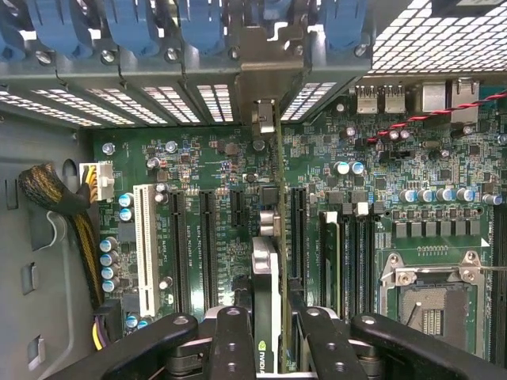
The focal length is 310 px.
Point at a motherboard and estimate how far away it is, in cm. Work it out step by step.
Position in the image: (390, 221)
Edge pixels: (99, 206), (492, 230)
Size in pixels = √((492 - 99)² + (230 - 206)²) = 394 px
Actual size ≈ 27.4 cm
Depth = focal length × actual size / size in pixels = 310 × 27.4 / 394 = 21.6 cm
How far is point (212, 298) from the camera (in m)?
0.214
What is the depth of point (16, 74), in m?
0.098
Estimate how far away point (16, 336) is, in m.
0.143
